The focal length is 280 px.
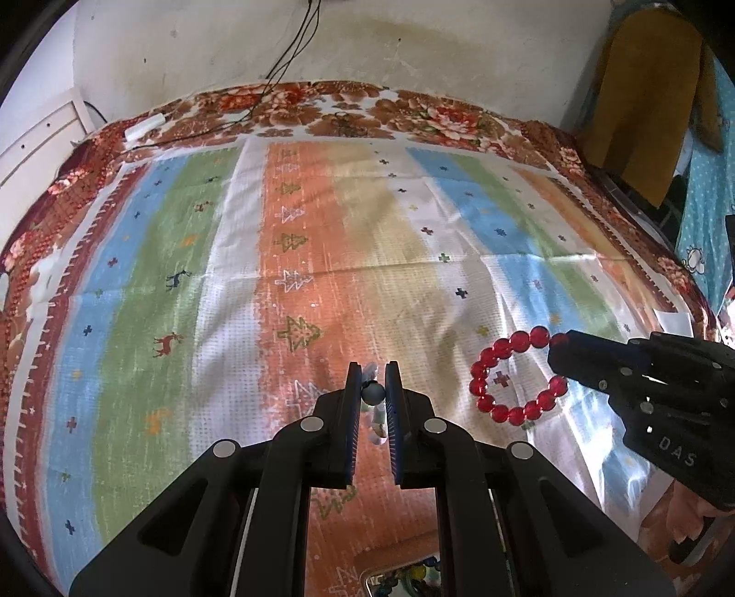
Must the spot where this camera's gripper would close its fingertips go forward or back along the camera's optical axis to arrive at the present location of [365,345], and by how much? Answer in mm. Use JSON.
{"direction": "forward", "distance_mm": 139}

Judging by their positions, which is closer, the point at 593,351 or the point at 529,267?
the point at 593,351

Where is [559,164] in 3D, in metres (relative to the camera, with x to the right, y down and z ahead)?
(0.722, -0.538, 0.815)

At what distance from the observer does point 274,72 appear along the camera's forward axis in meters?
0.643

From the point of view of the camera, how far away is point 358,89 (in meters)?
0.718

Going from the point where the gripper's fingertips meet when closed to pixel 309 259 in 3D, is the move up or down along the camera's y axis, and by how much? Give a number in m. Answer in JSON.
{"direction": "up", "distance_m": 0.087}

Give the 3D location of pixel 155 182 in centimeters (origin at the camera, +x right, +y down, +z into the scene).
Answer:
(-42.9, -24.0, 39.7)

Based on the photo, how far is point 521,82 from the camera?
76.0 cm

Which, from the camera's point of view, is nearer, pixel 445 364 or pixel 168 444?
pixel 168 444

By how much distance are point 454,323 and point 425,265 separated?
8.7 centimetres

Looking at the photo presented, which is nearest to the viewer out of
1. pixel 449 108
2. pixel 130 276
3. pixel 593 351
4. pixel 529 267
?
pixel 593 351

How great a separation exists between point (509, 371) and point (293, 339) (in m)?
0.227

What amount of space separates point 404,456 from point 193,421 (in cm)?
20.6

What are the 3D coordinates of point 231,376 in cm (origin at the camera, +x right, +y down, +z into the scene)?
(-12.4, 6.5, 22.2)

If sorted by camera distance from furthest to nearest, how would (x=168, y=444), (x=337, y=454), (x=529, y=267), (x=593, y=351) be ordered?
(x=529, y=267) > (x=168, y=444) > (x=593, y=351) > (x=337, y=454)

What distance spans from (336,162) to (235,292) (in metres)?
0.349

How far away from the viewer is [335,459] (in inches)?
2.70

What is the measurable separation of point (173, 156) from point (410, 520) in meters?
0.764

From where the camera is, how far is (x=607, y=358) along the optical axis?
0.100 m

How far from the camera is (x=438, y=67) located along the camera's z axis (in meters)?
0.717

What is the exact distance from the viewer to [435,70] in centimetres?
72.6

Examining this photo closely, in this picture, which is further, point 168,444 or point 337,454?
point 168,444

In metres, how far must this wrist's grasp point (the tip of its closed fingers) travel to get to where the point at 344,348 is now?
0.136

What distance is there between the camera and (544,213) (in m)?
0.541

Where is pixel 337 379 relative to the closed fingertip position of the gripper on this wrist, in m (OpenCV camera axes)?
(-0.031, 0.032, 0.112)

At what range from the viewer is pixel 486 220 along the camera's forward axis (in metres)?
0.450

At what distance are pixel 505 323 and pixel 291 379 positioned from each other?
9.62 inches
